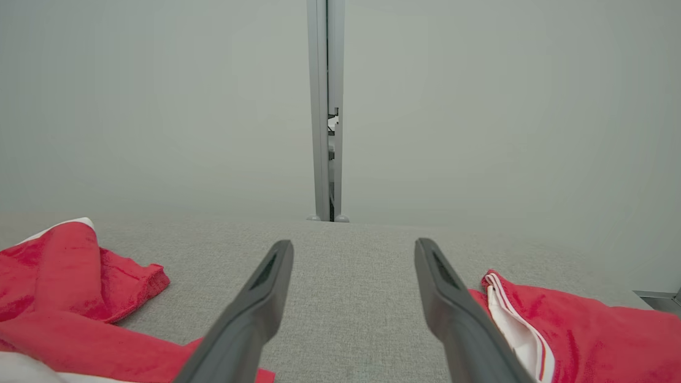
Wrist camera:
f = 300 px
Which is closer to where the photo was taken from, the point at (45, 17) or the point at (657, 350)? the point at (657, 350)
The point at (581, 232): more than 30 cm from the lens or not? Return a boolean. true
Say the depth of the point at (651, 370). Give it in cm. ~19.3 cm
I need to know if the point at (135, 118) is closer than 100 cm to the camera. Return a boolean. true
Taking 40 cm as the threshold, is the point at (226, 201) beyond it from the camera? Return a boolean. true
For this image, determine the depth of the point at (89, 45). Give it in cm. ~62.6 cm
